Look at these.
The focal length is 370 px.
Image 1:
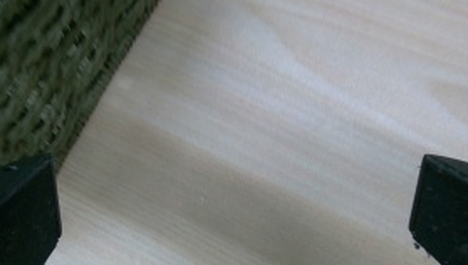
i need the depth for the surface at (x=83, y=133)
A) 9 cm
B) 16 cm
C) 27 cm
B)
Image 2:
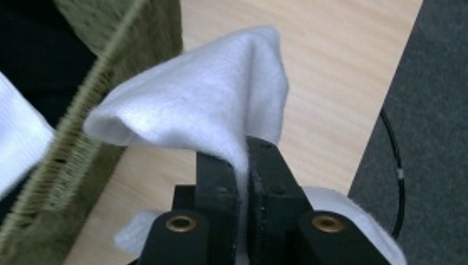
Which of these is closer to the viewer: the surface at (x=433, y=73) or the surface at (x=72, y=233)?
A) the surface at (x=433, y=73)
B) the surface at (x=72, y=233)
B)
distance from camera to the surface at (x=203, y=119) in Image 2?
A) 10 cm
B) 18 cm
A)
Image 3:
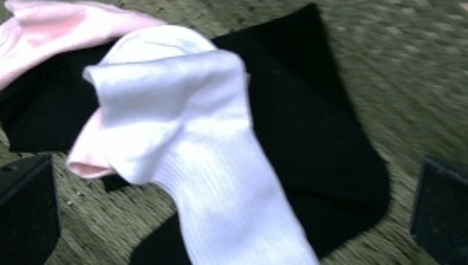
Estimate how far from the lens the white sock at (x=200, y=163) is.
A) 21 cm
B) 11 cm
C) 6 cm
A)
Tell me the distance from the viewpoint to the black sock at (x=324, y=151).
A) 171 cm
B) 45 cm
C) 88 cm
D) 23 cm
D)
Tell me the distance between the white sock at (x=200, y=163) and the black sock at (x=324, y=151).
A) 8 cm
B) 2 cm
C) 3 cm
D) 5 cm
A)
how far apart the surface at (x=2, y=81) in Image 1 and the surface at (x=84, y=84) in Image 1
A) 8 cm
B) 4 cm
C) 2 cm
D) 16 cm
B)
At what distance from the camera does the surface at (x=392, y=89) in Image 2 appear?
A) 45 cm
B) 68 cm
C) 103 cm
C)
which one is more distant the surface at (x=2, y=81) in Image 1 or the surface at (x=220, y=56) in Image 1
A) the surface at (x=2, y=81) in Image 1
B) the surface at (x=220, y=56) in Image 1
B)
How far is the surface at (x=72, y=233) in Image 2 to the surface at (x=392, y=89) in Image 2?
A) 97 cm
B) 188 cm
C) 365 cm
A)
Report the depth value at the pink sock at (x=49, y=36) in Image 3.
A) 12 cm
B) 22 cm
B)
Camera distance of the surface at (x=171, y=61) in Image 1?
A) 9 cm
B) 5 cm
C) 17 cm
C)
